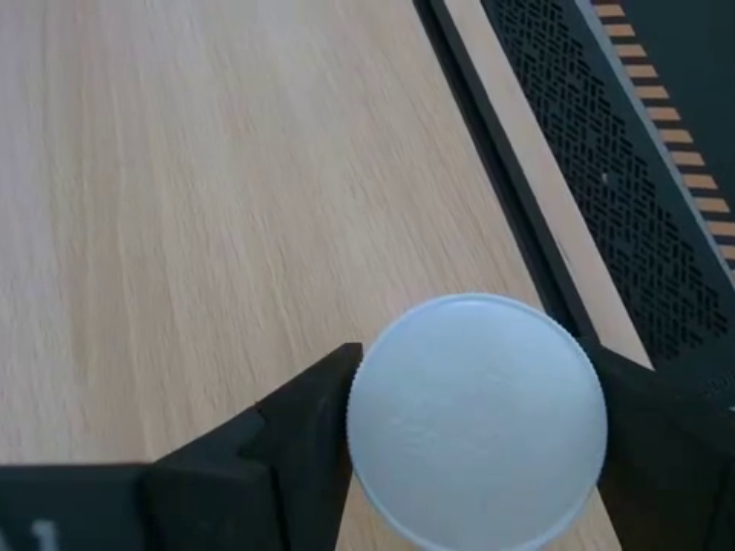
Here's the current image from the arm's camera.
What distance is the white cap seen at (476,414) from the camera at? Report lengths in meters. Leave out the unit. 0.077
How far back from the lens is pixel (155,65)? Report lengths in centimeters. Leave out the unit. 17.6
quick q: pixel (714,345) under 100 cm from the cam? yep
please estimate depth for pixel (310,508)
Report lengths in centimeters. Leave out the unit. 7.2
